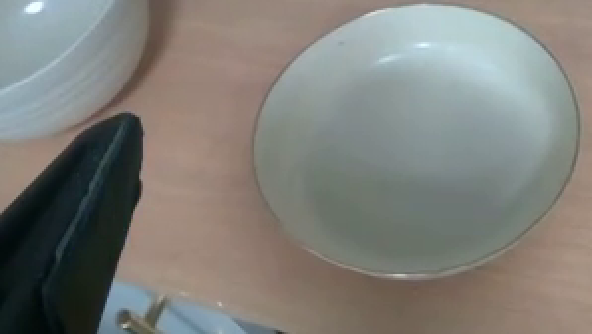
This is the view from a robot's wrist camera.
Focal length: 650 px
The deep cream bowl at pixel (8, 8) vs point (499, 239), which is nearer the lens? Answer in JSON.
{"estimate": "point (499, 239)"}
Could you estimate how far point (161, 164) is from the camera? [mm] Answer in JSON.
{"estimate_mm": 307}
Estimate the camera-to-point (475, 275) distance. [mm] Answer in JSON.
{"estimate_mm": 236}
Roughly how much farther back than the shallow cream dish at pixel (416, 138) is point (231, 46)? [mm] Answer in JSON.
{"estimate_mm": 64}
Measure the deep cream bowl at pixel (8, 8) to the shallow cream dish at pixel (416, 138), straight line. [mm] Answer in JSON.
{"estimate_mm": 261}
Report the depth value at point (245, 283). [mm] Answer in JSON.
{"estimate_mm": 259}
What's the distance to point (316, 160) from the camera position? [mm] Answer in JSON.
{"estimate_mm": 285}
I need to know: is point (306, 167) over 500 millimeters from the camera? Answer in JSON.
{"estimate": false}
